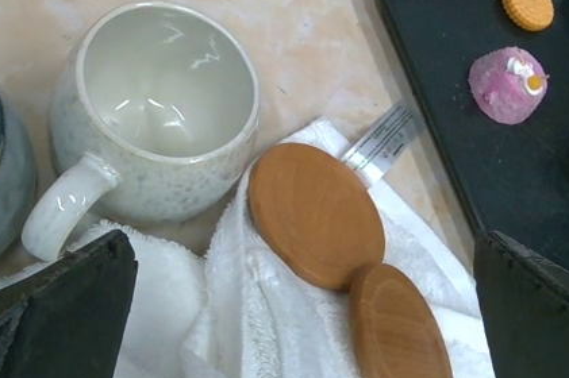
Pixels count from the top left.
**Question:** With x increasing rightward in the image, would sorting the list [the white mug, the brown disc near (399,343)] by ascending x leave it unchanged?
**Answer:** yes

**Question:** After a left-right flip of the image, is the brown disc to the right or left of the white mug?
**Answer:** left

